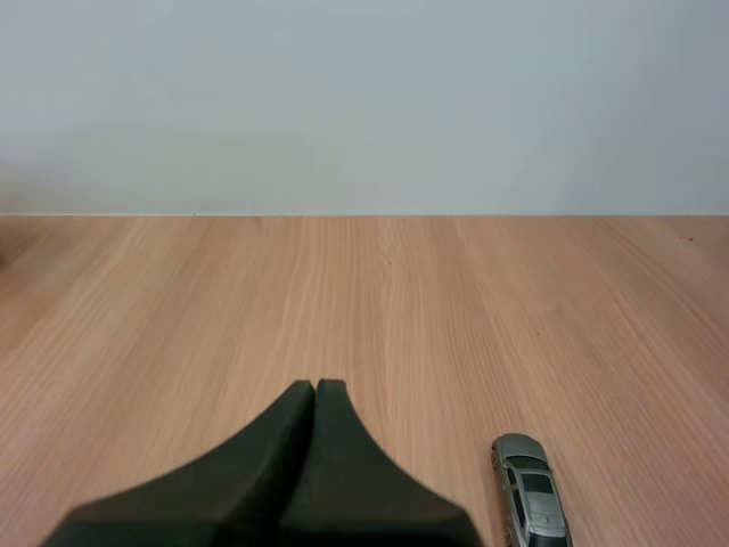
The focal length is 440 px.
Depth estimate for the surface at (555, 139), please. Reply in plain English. From where the picture was taken, the surface at (555, 139) is about 44.3 cm away.
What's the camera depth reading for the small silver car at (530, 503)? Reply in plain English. The estimated depth of the small silver car at (530, 503) from the camera is 20.1 cm.
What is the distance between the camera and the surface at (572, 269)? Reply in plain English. Seen from the camera, the surface at (572, 269) lies at a depth of 40.6 cm.
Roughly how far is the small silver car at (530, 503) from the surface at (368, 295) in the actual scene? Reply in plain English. The distance of the small silver car at (530, 503) from the surface at (368, 295) is about 20.4 cm.
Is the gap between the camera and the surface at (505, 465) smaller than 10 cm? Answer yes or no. No.
